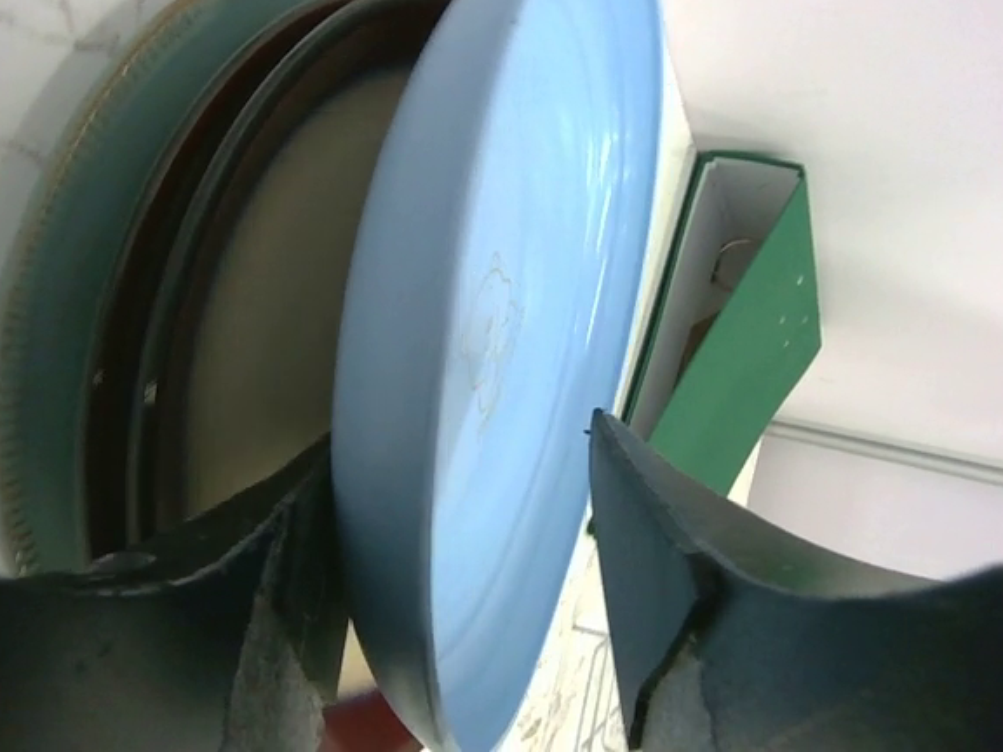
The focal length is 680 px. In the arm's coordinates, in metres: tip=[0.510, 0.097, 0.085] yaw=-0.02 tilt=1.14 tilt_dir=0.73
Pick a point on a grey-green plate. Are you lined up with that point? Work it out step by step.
Grey-green plate: at (89, 199)
Going straight down, the gripper lands at: (260, 376)
Offset right in the picture ≈ -0.046 m
Offset up in the picture ≈ 0.049 m
Picture right, in the arm's axes = (cos(yaw), sin(yaw)) = (cos(-0.02), sin(-0.02)) = (1.000, -0.020)
Picture up, in the arm's axes = (-sin(yaw), cos(yaw)) = (0.020, 1.000)
Move = offset right × picture right + offset up × picture up = -0.046 × (1.000, -0.020) + 0.049 × (0.020, 1.000) = (-0.045, 0.050) m
New position = tip + move = (0.510, 0.097) + (-0.045, 0.050) = (0.465, 0.147) m
Distance to move = √((-0.045)² + 0.050²) = 0.067 m
Lined up (within 0.02 m)? 0.067 ≥ 0.02, so no
